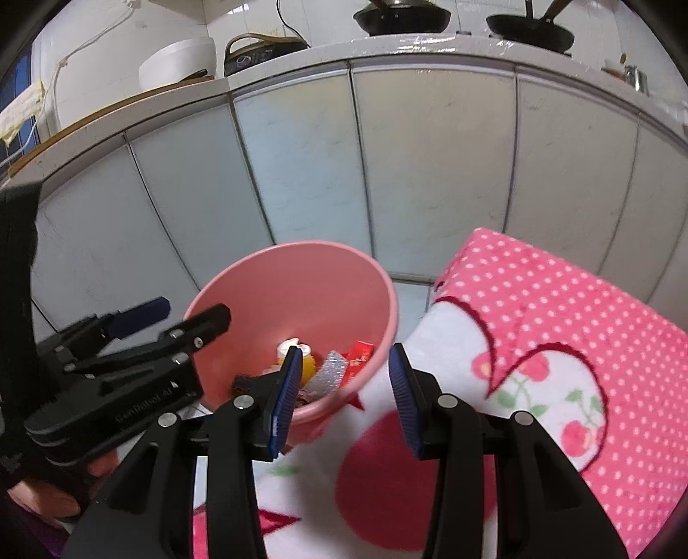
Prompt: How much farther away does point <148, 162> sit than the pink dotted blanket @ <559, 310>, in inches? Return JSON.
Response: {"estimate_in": 9.5}

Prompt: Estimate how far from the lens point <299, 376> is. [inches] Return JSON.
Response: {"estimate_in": 4.4}

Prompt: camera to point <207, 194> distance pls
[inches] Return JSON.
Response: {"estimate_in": 24.7}

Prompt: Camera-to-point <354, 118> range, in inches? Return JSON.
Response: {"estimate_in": 22.5}

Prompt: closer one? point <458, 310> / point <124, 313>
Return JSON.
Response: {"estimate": "point <124, 313>"}

